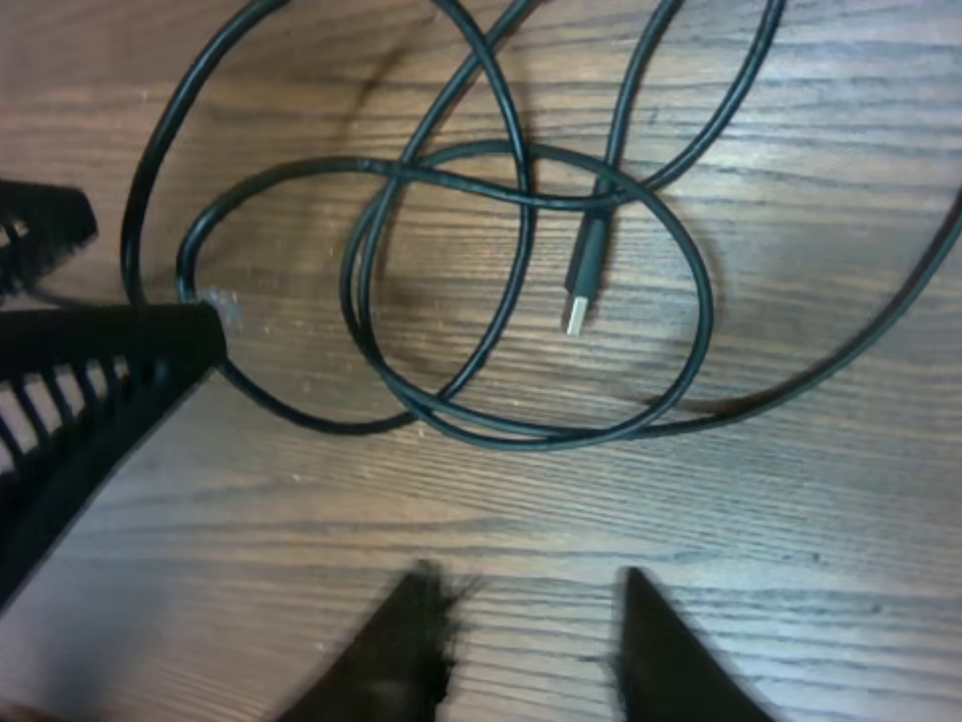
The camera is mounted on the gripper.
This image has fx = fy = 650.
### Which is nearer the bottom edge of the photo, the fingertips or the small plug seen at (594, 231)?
The fingertips.

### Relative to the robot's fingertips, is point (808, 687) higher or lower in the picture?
Lower.

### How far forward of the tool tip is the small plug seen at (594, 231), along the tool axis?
Around 4.9 in.

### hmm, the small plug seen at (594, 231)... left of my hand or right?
Right.

